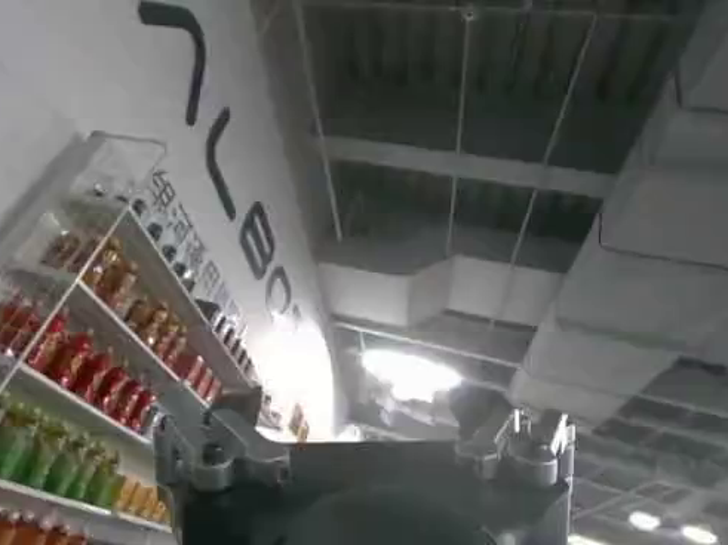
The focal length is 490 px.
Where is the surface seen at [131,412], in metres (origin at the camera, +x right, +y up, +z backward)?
(-1.042, -0.625, -2.117)

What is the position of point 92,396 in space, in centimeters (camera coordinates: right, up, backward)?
(-104.9, -47.7, -181.9)

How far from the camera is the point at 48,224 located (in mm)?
1748

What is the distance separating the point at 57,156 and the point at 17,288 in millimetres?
556

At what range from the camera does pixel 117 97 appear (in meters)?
2.096

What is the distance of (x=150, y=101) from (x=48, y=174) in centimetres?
69.5

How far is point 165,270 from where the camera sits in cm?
204.2

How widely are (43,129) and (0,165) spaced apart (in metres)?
0.227

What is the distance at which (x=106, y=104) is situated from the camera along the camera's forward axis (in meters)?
2.035

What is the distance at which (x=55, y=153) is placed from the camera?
1.828 metres

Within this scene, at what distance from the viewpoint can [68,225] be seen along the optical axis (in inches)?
70.17

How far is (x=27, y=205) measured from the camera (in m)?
1.737

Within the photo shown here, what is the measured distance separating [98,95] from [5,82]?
43.0 centimetres

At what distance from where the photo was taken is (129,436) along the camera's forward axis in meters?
2.109
